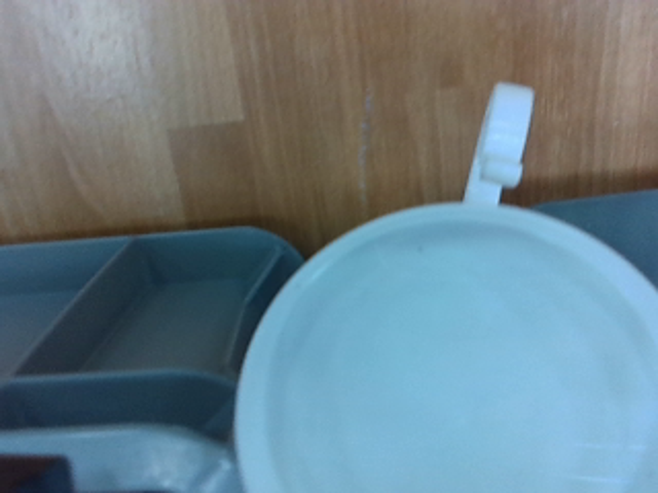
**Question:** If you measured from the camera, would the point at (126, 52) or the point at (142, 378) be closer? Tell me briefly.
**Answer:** Going with the point at (142, 378).

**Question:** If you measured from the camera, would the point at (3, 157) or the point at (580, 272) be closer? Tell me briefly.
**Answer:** Going with the point at (580, 272).

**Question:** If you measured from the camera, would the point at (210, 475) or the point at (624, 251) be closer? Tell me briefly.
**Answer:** Going with the point at (210, 475).

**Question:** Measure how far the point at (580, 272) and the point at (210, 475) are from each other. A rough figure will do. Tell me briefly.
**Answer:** About 8 centimeters apart.

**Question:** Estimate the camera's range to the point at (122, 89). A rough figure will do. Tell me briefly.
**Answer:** Maybe 21 centimeters.

